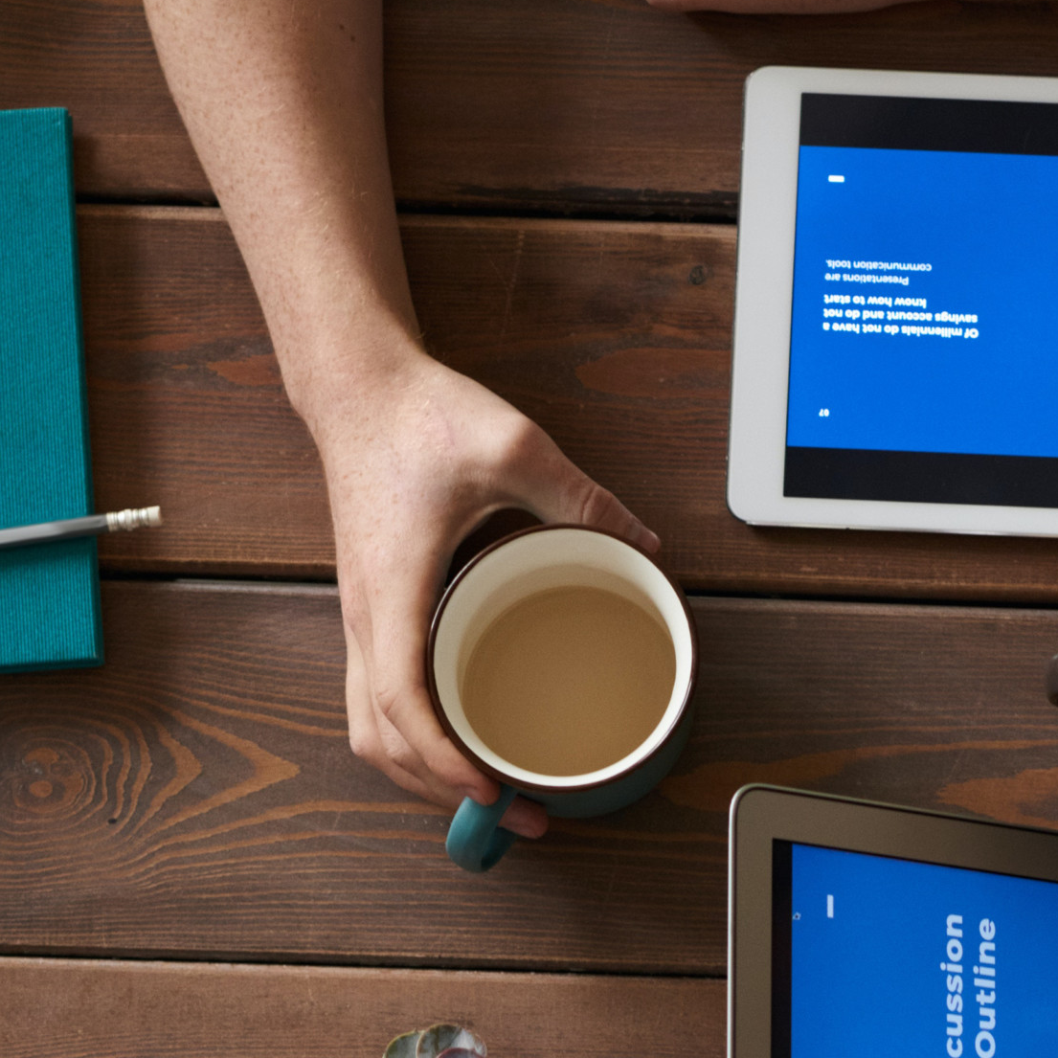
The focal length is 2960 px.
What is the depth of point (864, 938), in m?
0.994
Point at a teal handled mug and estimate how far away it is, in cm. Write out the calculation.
Position in the image: (559, 680)
Endpoints: (483, 874), (592, 529)
Span in the image = sqrt((592 - 483)^2 + (874 - 529)^2) = 362 px
Physical span ≈ 12.7 cm
Distance from the camera = focal length * physical span / span in the image = 2960 * 12.7 / 362 = 103.8 cm
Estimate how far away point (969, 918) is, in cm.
100.5
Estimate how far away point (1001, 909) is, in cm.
100.9
